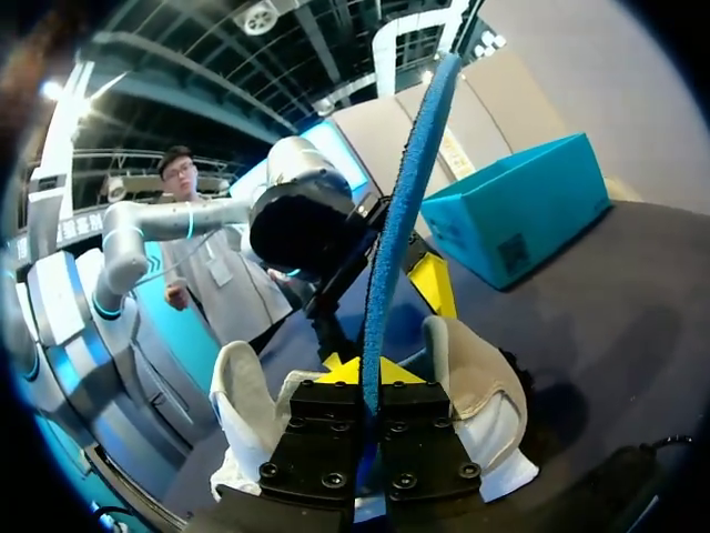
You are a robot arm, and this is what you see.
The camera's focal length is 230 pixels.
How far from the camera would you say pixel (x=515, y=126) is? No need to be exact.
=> 5 ft
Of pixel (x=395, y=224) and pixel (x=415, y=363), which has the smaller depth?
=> Pixel (x=395, y=224)
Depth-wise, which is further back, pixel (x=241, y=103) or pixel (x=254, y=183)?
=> Pixel (x=241, y=103)
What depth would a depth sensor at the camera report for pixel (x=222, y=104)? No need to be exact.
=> 10 ft
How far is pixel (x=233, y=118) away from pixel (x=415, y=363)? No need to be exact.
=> 19 ft
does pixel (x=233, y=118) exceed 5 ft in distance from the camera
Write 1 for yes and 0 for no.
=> 1
